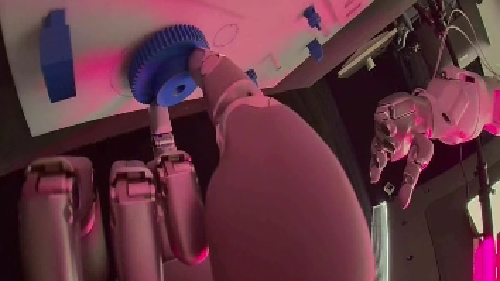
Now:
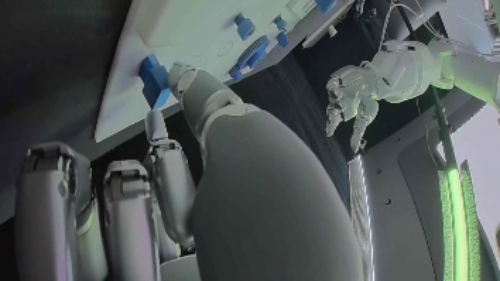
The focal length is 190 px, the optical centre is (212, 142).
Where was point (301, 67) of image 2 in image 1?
[334, 97]
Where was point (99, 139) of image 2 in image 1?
[41, 120]
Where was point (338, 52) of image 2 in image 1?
[374, 88]
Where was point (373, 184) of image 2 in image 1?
[396, 235]
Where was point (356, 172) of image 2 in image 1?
[380, 219]
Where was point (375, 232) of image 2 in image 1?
out of view
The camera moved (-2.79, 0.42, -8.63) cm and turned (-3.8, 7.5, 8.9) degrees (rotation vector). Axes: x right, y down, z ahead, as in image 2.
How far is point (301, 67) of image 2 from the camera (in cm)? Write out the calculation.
Match in image 1: (334, 97)
Lens distortion: too large to triangulate
Depth by eye ≈ 234.5 cm
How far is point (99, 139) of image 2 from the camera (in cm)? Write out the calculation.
Match in image 1: (41, 120)
Lens distortion: too large to triangulate
Depth by eye ≈ 17.8 cm
